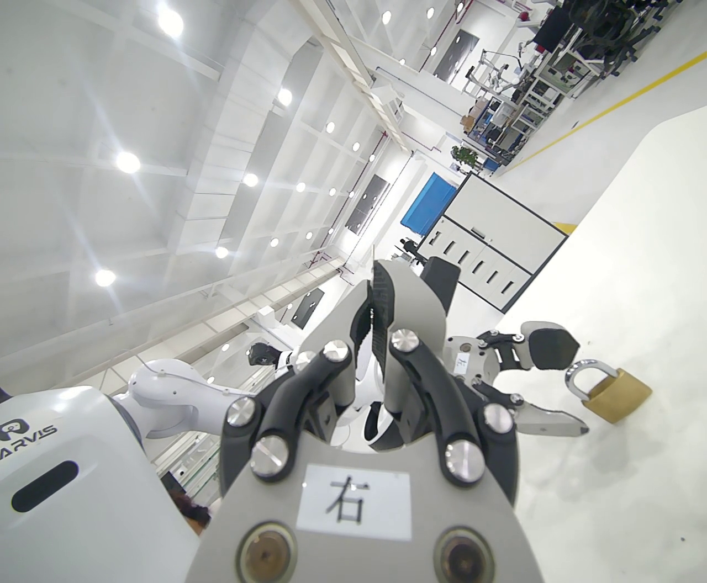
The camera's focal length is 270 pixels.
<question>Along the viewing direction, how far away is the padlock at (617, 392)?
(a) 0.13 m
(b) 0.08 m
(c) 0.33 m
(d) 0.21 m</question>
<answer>d</answer>
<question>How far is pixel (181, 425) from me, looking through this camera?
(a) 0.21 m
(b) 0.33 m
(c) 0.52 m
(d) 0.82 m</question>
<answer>c</answer>
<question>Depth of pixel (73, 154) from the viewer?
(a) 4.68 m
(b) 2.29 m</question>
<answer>b</answer>
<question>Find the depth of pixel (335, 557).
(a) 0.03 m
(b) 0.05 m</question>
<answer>b</answer>
